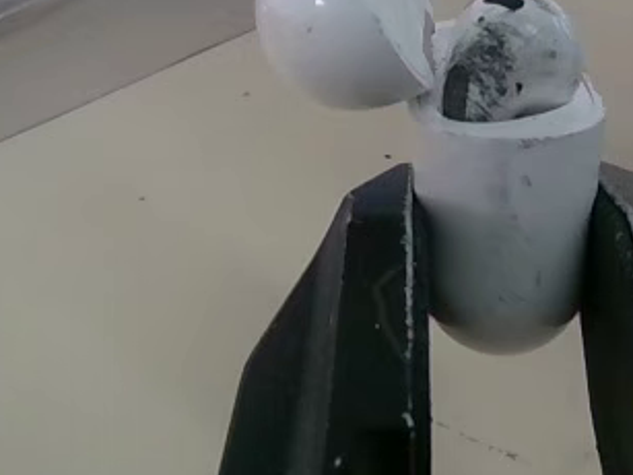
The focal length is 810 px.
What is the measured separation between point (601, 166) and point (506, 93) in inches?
0.72

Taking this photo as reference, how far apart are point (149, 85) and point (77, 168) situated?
0.203 feet

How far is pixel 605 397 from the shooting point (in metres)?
0.08

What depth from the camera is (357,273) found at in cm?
7.3

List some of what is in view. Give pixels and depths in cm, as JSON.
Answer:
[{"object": "smooth white earbud case", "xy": [506, 242], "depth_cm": 7.9}]

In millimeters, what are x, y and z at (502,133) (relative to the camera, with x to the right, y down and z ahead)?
(17, -10, 74)

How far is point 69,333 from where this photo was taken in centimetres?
21.9

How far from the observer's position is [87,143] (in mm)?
299

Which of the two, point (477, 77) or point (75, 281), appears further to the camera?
point (75, 281)

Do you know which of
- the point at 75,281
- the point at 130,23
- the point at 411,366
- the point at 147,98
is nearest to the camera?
the point at 411,366

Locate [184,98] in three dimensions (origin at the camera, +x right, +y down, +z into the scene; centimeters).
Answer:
(-5.0, -5.4, 32.1)

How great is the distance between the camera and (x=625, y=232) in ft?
0.24

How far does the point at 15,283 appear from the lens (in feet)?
0.78

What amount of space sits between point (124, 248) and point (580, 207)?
0.608 ft

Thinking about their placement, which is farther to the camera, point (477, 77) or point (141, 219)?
point (141, 219)

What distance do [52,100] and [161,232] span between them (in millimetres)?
109

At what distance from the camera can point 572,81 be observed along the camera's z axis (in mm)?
77

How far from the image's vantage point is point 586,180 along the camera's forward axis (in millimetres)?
79
